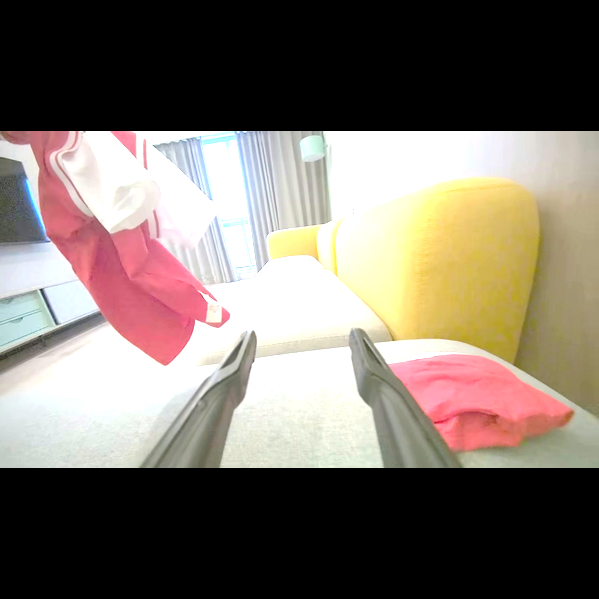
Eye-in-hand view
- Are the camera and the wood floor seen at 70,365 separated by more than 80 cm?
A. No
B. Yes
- B. Yes
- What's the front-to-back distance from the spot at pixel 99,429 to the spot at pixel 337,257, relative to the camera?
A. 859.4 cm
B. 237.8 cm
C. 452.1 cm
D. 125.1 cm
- D. 125.1 cm
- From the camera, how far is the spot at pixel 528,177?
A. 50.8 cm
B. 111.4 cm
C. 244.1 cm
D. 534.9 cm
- A. 50.8 cm
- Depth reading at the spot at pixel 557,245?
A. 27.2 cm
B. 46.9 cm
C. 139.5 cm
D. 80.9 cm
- B. 46.9 cm
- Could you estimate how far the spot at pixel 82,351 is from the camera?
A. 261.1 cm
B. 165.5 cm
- B. 165.5 cm
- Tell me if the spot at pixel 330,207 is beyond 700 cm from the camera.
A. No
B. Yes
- A. No
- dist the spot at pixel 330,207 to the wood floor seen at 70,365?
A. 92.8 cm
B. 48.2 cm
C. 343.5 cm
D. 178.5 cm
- C. 343.5 cm
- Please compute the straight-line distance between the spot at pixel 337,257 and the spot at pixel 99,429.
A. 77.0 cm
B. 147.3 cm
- B. 147.3 cm
